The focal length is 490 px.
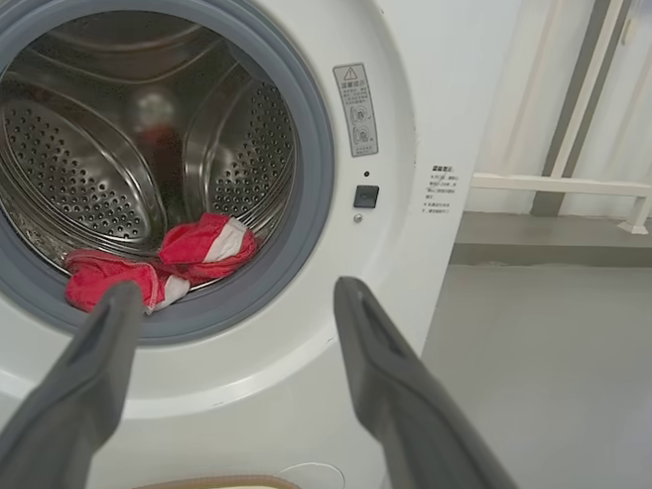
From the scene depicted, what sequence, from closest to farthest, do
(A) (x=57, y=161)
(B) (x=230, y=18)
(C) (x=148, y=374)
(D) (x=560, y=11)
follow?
(B) (x=230, y=18) < (C) (x=148, y=374) < (A) (x=57, y=161) < (D) (x=560, y=11)

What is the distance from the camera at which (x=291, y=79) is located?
37.2 centimetres

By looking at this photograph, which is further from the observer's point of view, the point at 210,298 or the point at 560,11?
the point at 560,11

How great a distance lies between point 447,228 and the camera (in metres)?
0.466

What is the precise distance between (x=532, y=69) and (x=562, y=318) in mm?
695

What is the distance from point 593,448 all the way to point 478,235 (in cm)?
71.0

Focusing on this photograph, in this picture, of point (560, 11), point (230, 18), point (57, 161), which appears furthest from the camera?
point (560, 11)

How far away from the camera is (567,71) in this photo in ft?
4.719

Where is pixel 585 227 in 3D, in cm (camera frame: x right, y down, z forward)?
(79.6, -5.6, 160.3)

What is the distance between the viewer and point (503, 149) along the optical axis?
1.514 m

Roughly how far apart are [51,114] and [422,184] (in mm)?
529

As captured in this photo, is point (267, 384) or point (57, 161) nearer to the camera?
point (267, 384)

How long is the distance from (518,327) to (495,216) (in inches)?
21.38

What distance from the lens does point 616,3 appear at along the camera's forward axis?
1.269 m

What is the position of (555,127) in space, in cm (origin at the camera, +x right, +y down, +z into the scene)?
(68.6, -35.6, 152.2)

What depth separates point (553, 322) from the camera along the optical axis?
46.80 inches

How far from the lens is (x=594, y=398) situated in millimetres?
971

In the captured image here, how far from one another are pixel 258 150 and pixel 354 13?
371 mm

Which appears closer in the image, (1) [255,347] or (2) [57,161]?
(1) [255,347]

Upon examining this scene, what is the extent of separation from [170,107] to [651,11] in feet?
4.346

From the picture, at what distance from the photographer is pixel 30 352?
41.5 cm

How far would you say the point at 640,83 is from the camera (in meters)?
1.400

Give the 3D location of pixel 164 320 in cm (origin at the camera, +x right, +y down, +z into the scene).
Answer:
(-15.6, 7.5, 45.4)
